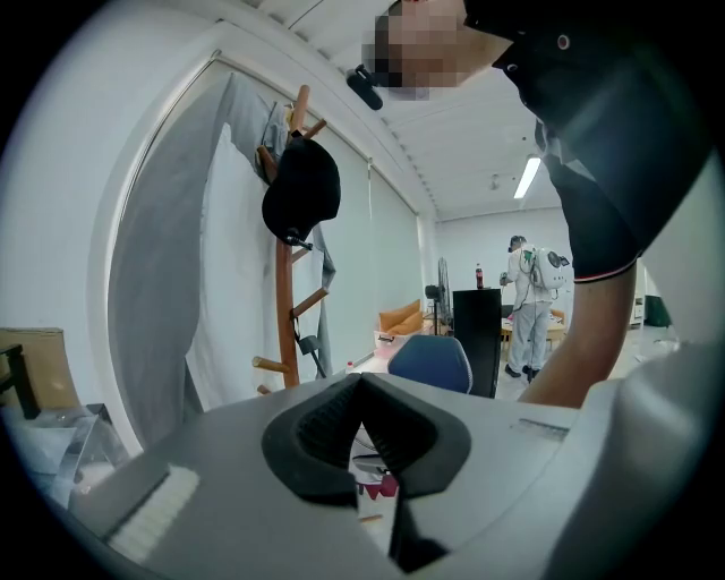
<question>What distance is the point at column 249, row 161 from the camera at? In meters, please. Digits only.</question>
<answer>0.24</answer>
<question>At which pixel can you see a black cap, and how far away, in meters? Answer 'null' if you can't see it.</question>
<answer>column 303, row 187, 0.26 meters</answer>
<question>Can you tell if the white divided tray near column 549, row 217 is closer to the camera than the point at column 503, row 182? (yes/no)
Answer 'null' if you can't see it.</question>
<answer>null</answer>
